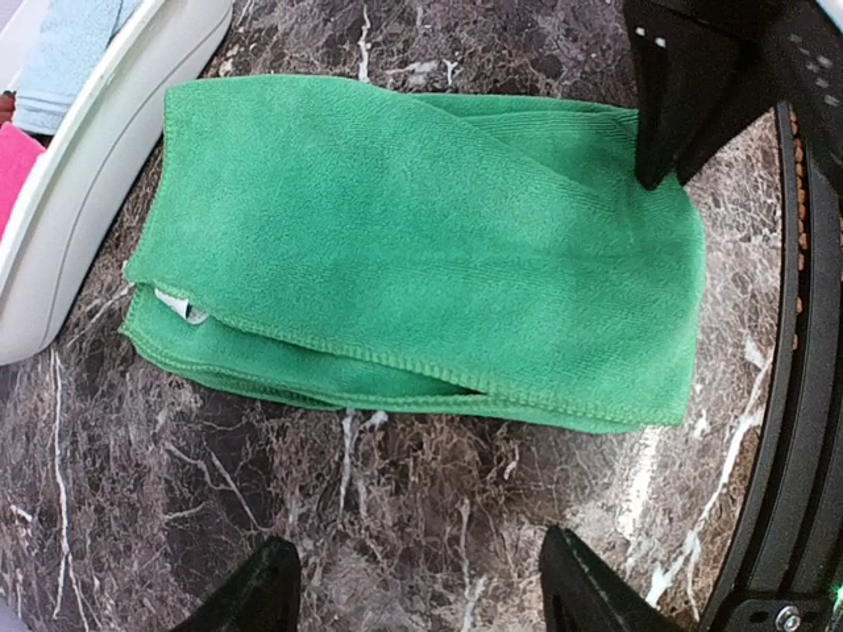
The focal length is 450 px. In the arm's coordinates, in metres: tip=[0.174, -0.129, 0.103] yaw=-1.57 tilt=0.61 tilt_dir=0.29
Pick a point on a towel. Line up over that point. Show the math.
Towel: pixel (356, 244)
Where the gripper would land: (465, 479)
Error right in the picture ≈ -0.042 m
Error up in the picture ≈ 0.101 m
Picture right, in the arm's axes = (cos(yaw), sin(yaw)) = (cos(-1.57), sin(-1.57)) = (0.001, -1.000)
Picture up, in the arm's axes = (-sin(yaw), cos(yaw)) = (1.000, 0.001)
Move = error right * picture right + error up * picture up = -0.042 * (0.001, -1.000) + 0.101 * (1.000, 0.001) = (0.101, 0.042) m
New position = tip + move = (0.174, -0.129) + (0.101, 0.042) = (0.275, -0.087) m
Distance to move = sqrt(0.101^2 + 0.042^2) = 0.109 m
Lined up to begin with (within 0.02 m)? 0.109 >= 0.02, so no
